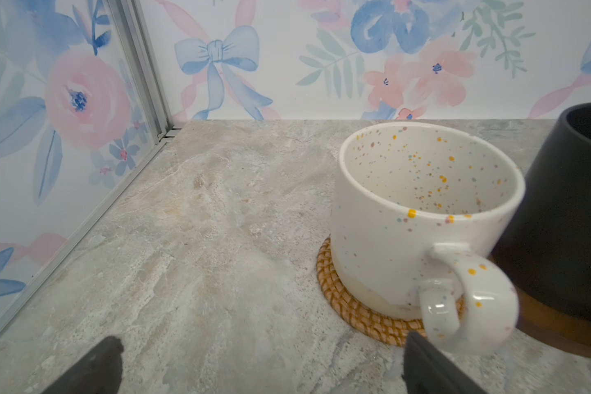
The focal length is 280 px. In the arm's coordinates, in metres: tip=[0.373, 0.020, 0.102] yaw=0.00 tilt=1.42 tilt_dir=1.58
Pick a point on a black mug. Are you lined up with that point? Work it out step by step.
Black mug: at (576, 248)
Spot straight below the gripper: below the image
Error right in the image ≈ 0.174 m
Error up in the image ≈ 0.057 m
Image right, in the arm's axes = (cos(yaw), sin(yaw)) = (cos(0.00), sin(0.00)) = (1.000, 0.000)
Image up, in the arm's axes = (-sin(yaw), cos(yaw)) = (0.000, 1.000)
Move = error right · image right + error up · image up = 0.174 · (1.000, 0.000) + 0.057 · (0.000, 1.000) = (0.174, 0.057) m
Goal = tip + move = (0.373, 0.020) + (0.174, 0.057) = (0.547, 0.077) m
Length of the move = √(0.174² + 0.057²) = 0.183 m
Lined up (within 0.02 m)? 0.183 ≥ 0.02, so no
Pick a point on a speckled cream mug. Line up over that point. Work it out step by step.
Speckled cream mug: at (428, 188)
Spot straight below the gripper: below the image
Error right in the image ≈ 0.119 m
Error up in the image ≈ 0.110 m
Image right, in the arm's axes = (cos(yaw), sin(yaw)) = (cos(0.00), sin(0.00)) = (1.000, 0.000)
Image up, in the arm's axes = (-sin(yaw), cos(yaw)) = (0.000, 1.000)
Move = error right · image right + error up · image up = 0.119 · (1.000, 0.000) + 0.110 · (0.000, 1.000) = (0.119, 0.110) m
Goal = tip + move = (0.373, 0.020) + (0.119, 0.110) = (0.492, 0.130) m
Length of the move = √(0.119² + 0.110²) = 0.162 m
Lined up before the move (within 0.02 m)? 0.162 ≥ 0.02, so no
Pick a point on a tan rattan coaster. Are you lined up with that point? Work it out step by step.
Tan rattan coaster: at (387, 330)
Spot straight below the gripper: below the image
Error right in the image ≈ 0.076 m
Error up in the image ≈ 0.047 m
Image right, in the arm's axes = (cos(yaw), sin(yaw)) = (cos(0.00), sin(0.00)) = (1.000, 0.000)
Image up, in the arm's axes = (-sin(yaw), cos(yaw)) = (0.000, 1.000)
Move = error right · image right + error up · image up = 0.076 · (1.000, 0.000) + 0.047 · (0.000, 1.000) = (0.076, 0.047) m
Goal = tip + move = (0.373, 0.020) + (0.076, 0.047) = (0.449, 0.067) m
Length of the move = √(0.076² + 0.047²) = 0.089 m
Lined up (within 0.02 m)? 0.089 ≥ 0.02, so no
